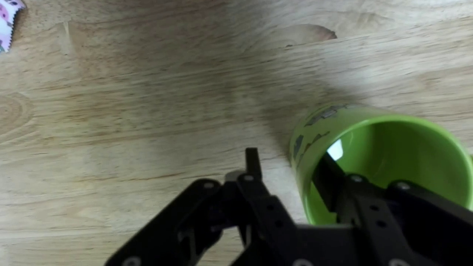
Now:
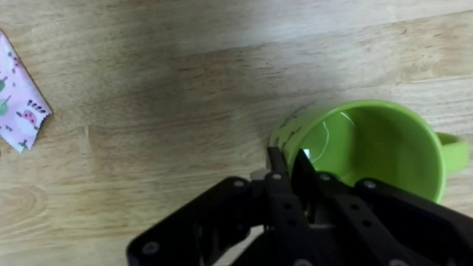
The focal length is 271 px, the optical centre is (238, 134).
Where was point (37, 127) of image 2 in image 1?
[10, 23]
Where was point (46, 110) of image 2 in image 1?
[18, 2]
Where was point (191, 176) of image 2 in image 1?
[185, 76]
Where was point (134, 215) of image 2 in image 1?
[127, 120]
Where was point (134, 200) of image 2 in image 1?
[125, 104]
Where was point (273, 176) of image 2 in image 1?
on the gripper
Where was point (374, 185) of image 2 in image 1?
on the gripper
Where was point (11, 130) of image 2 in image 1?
out of view
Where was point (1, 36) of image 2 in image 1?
out of view
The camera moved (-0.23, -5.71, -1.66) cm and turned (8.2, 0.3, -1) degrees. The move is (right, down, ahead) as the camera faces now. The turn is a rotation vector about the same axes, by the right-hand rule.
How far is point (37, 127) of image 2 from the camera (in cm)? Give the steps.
Match in image 1: (10, 23)
Lens distortion: small
With the camera's turn undone = (10, 23) rotated by (-8.2, -0.3, 1) degrees = (20, 62)
Parallax in y = 62 − 127 = -65 px
Pixels from centre = 62 − 134 = -72 px
Depth = (focal length × move down − pixels from centre × move ahead) / parallax = (271 × (-5.71) − (-72) × (-1.66)) / (-65) = (-1547.41 − 119.52) / (-65) = -1666.93 / (-65) = 25.6 cm
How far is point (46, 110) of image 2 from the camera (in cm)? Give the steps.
Match in image 1: (18, 2)
Lens distortion: small
With the camera's turn undone = (18, 2) rotated by (-8.2, -0.3, 1) degrees = (30, 43)
Parallax in y = 43 − 110 = -67 px
Pixels from centre = 43 − 134 = -91 px
Depth = (focal length × move down − pixels from centre × move ahead) / parallax = (271 × (-5.71) − (-91) × (-1.66)) / (-67) = (-1547.41 − 151.06) / (-67) = -1698.47 / (-67) = 25.4 cm
